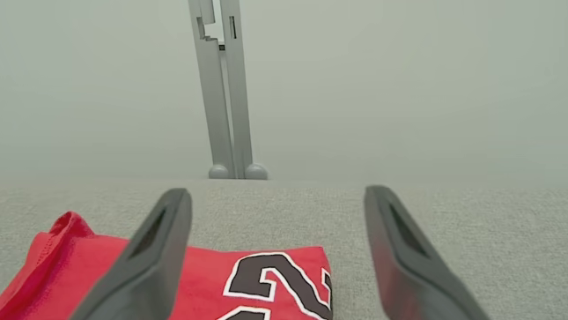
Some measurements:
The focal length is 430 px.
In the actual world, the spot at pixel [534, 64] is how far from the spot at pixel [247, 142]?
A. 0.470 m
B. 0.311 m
A. 0.470 m
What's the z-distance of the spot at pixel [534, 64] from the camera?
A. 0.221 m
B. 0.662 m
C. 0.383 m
B. 0.662 m
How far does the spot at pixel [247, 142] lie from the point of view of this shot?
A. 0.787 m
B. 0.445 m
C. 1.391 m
A. 0.787 m
